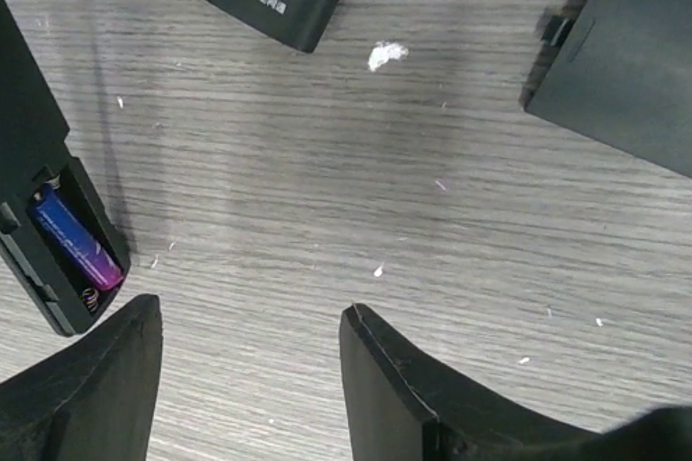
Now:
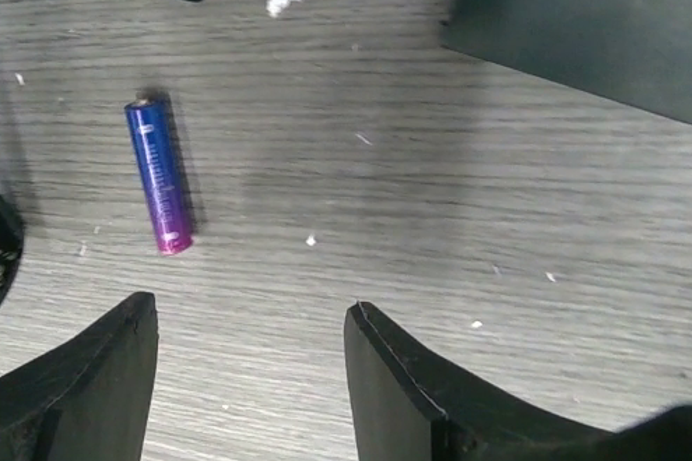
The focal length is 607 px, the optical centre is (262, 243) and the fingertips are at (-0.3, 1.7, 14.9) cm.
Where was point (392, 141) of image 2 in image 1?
[467, 189]
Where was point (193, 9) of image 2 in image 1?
[299, 57]
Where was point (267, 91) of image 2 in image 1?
[356, 135]
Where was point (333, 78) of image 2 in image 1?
[419, 129]
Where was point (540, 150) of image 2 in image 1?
[601, 208]
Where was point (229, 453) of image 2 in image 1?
out of view
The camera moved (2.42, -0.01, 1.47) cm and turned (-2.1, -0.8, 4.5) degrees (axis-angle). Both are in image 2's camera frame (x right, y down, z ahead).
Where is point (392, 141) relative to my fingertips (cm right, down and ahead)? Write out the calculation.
Match in image 1: (467, 189)
Lens distortion: small
Corrected for the turn = (467, 189) rotated by (2.1, 0.8, -4.5) degrees = (472, 150)
Shift in x = 472 - 392 = 80 px
Pixels from centre = 472 - 262 = 210 px
Depth = (focal length · move right - pixels from centre · move ahead) / shift = (607 · 2.42 - 210 · 1.47) / 80 = (1468.94 - 308.7) / 80 = 1160.24 / 80 = 14.5 cm
Right of the camera = (x - centre x) · depth / focal length = (392 - 262) · 14.5 / 607 = 3.1 cm
Down from the camera = (y - centre y) · depth / focal length = (141 - 243) · 14.5 / 607 = -2.4 cm
From the fingertips = (right, down, depth) - fingertips = (3.1, -2.4, 14.5) - (-0.3, 1.7, 14.9) = (3.4, -4.1, -0.4) cm
Between the fingers? no
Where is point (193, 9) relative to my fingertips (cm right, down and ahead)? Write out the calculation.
Match in image 1: (299, 57)
Lens distortion: small
Corrected for the turn = (299, 57) rotated by (2.1, 0.8, -4.5) degrees = (292, 30)
Shift in x = 292 - 193 = 99 px
Pixels from centre = 292 - 262 = 30 px
Depth = (focal length · move right - pixels from centre · move ahead) / shift = (607 · 2.42 - 30 · 1.47) / 99 = (1468.94 - 44.1) / 99 = 1424.84 / 99 = 14.4 cm
Right of the camera = (x - centre x) · depth / focal length = (193 - 262) · 14.4 / 607 = -1.6 cm
Down from the camera = (y - centre y) · depth / focal length = (9 - 243) · 14.4 / 607 = -5.6 cm
From the fingertips = (right, down, depth) - fingertips = (-1.6, -5.6, 14.4) - (-0.3, 1.7, 14.9) = (-1.3, -7.3, -0.5) cm
Between the fingers? no
